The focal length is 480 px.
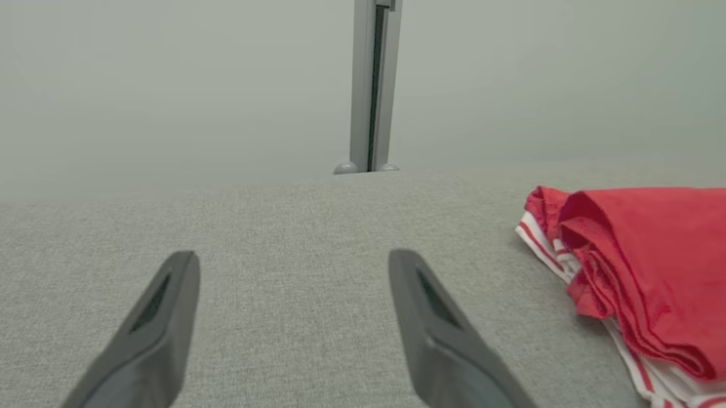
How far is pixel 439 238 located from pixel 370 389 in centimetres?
14.1

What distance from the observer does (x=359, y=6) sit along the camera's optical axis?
2.185 ft

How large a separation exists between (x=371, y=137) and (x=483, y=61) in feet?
0.64

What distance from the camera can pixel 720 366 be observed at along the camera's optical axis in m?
0.20

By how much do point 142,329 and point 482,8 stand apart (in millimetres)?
708

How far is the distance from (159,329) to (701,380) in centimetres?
23.1

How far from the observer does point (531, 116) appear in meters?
0.78

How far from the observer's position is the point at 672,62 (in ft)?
2.56

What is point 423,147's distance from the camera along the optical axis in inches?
30.33

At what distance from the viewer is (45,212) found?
36.0 centimetres

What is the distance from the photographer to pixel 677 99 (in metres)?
0.81

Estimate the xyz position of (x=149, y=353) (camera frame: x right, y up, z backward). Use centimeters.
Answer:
(-3.3, -2.3, -6.9)

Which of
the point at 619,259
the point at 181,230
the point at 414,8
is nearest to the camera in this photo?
the point at 619,259

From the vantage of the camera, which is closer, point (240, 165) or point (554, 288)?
point (554, 288)

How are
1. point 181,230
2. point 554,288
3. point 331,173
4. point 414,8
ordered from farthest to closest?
point 331,173, point 414,8, point 181,230, point 554,288

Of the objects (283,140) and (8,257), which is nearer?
(8,257)

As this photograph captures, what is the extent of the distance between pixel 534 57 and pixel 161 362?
29.87 inches

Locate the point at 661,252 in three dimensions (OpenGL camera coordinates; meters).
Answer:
(0.149, -0.025, -0.253)

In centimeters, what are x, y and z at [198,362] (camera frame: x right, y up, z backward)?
(-8.0, -7.8, -22.0)

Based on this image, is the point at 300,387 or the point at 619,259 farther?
the point at 619,259

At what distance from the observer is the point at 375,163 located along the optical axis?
773 mm

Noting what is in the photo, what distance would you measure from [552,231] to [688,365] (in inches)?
4.16

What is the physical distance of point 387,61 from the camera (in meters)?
0.70
